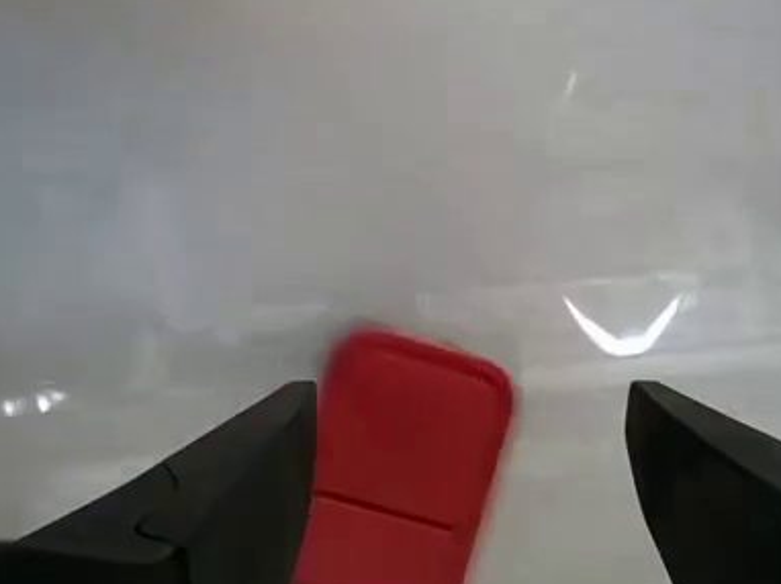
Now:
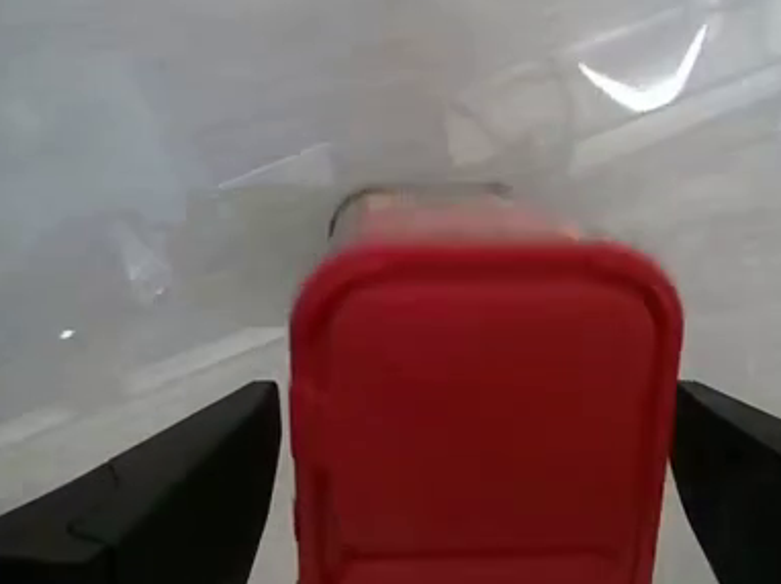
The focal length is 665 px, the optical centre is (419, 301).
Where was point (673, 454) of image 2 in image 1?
on the gripper
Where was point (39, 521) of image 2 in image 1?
on the gripper
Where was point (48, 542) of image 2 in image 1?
on the gripper
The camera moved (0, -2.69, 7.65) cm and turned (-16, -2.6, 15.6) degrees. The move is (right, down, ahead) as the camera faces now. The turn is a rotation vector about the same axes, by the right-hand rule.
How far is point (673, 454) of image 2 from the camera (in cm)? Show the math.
Same point in image 1: it moves with the camera, so can't triangulate
Depth by eye ≈ 10.3 cm
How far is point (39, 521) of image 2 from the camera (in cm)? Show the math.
Same point in image 1: it moves with the camera, so can't triangulate
Depth by eye ≈ 6.1 cm
